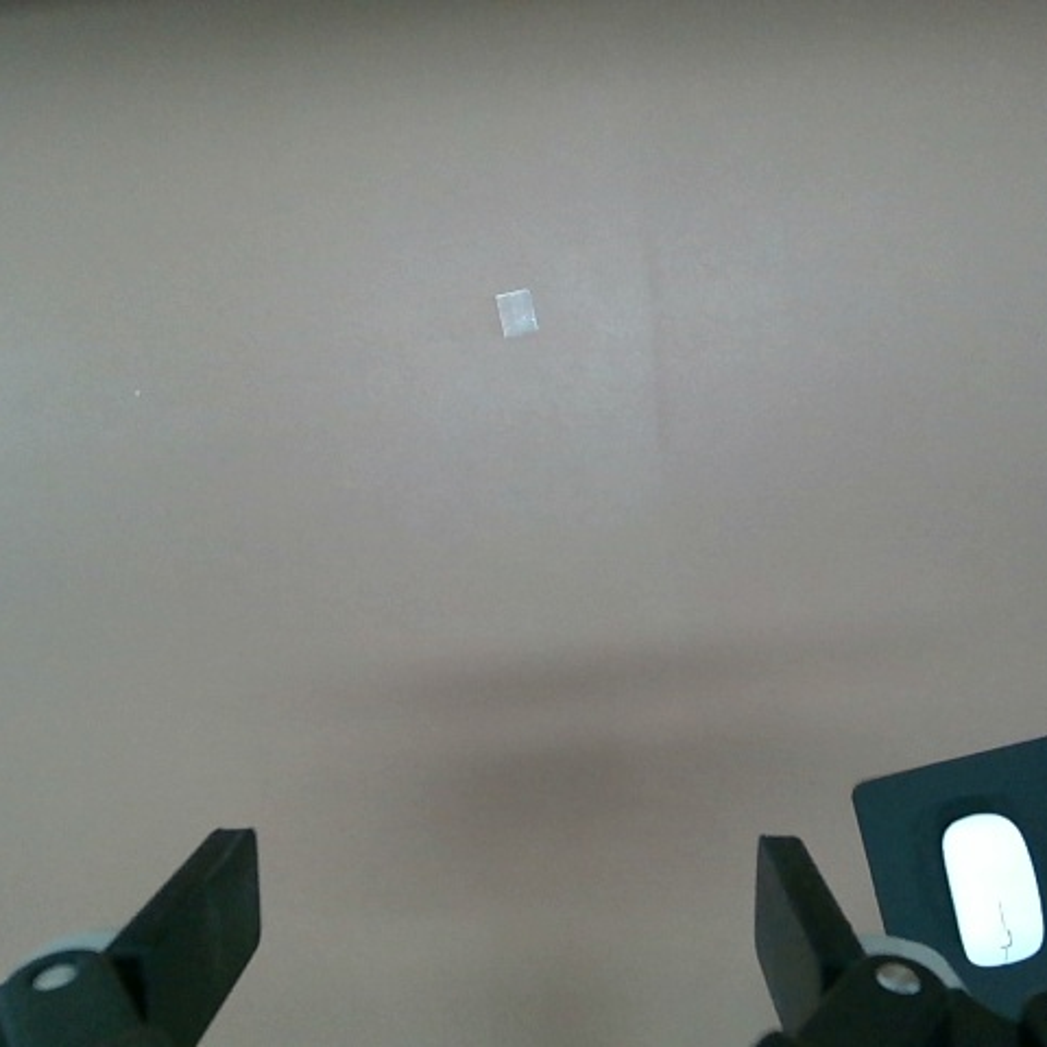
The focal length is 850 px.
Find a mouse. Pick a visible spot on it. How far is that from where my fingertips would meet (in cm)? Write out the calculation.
Where the fingertips would meet: at (509, 852), depth ≈ 16.4 cm
Mouse: at (993, 888), depth ≈ 58.7 cm
Forward = object depth - fingertip depth = 58.7 - 16.4 = 42.3 cm
Right of the fingertips ≈ 31.2 cm
Down from the fingertips ≈ 18.7 cm
Total distance = sqrt(forward^2 + right^2 + down^2) = sqrt(42.3^2 + 31.2^2 + 18.7^2) = 55.8 cm
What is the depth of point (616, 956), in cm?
62.7
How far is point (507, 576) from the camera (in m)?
0.604
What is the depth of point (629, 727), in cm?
61.0
